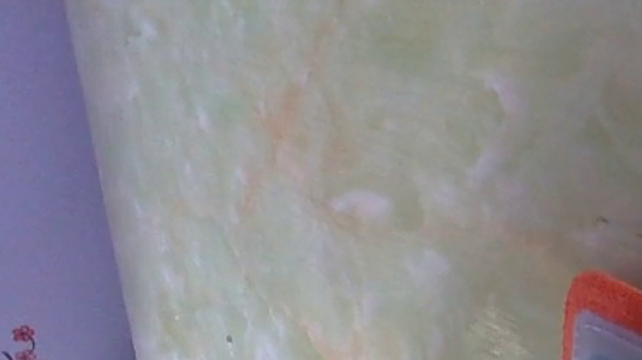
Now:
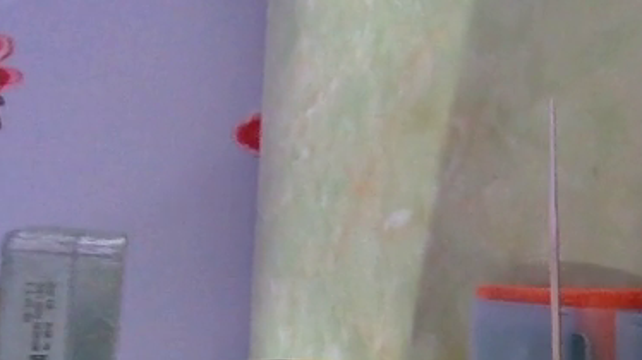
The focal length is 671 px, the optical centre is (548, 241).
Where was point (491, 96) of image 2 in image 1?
[588, 59]
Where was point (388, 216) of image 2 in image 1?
[341, 193]
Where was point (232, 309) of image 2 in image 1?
[78, 207]
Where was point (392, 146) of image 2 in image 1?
[331, 76]
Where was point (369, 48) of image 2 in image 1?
out of view
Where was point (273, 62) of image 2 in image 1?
out of view
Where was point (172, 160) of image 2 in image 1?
out of view
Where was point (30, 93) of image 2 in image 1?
out of view
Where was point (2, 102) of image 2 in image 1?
out of view
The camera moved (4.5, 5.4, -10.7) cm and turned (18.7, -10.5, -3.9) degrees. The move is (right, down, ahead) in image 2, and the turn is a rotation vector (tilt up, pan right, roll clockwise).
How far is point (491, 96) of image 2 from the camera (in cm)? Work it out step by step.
Match in image 1: (588, 59)
Lens distortion: small
With the camera's turn undone = (588, 59) rotated by (-18.7, 10.5, 3.9) degrees = (717, 288)
Parallax in x = 717 - 491 = 226 px
Pixels from centre = 717 - 548 = 169 px
Depth = (focal length * move right - pixels from centre * move ahead) / parallax = (671 * 4.5 - 169 * (-10.7)) / 226 = (3019.5 - (-1808.3)) / 226 = 4827.8 / 226 = 21.4 cm
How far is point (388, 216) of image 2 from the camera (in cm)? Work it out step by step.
Match in image 1: (341, 193)
Lens distortion: small
With the camera's turn undone = (341, 193) rotated by (-18.7, 10.5, 3.9) degrees = (463, 404)
Parallax in y = 404 - 216 = 188 px
Pixels from centre = 404 - 241 = 163 px
Depth = (focal length * move down - pixels from centre * move ahead) / parallax = (671 * 5.4 - 163 * (-10.7)) / 188 = (3623.4 - (-1744.1)) / 188 = 5367.5 / 188 = 28.6 cm
